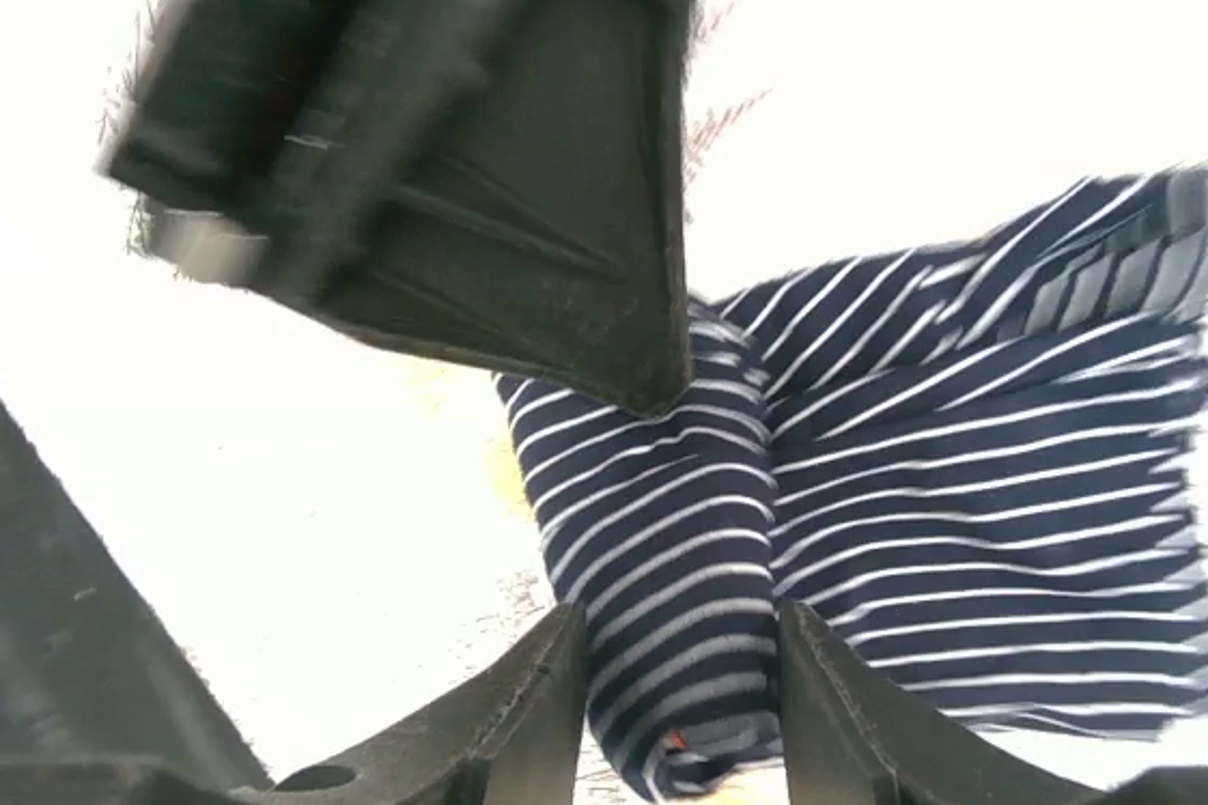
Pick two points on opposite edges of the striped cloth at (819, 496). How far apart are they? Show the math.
Actual size ≈ 13.1 cm
Endpoints: (541, 532), (1186, 450)
Size in pixels = √((1186 − 541)² + (532 − 450)²) = 650 px
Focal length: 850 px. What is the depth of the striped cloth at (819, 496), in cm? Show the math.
Distance from the camera = focal length × actual size / size in pixels = 850 × 13.1 / 650 = 17.1 cm
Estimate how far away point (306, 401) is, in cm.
21.9
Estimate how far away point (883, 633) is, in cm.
17.5
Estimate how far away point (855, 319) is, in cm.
18.1
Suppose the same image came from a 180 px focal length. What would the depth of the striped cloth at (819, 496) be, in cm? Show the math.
Distance from the camera = focal length × actual size / size in pixels = 180 × 13.1 / 650 = 3.6 cm
